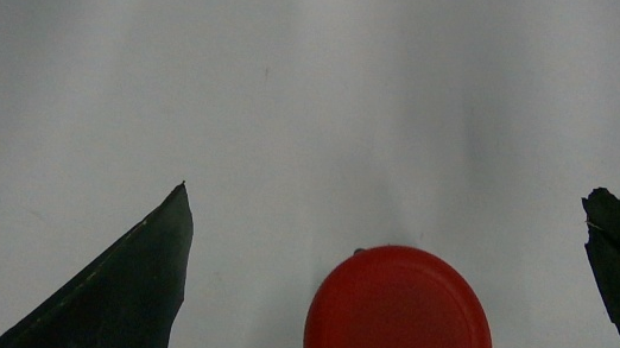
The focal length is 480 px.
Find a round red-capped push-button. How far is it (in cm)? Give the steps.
Position in the image: (397, 320)
Edges: (308, 315), (485, 315)
Span in the image = 485 - 308 = 177 px
True span ≈ 3.7 cm
Distance = focal length · true span / span in the image = 480 · 3.7 / 177 = 10.0 cm
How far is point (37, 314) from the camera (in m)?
0.068
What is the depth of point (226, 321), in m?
0.166
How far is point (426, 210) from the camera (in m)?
0.177
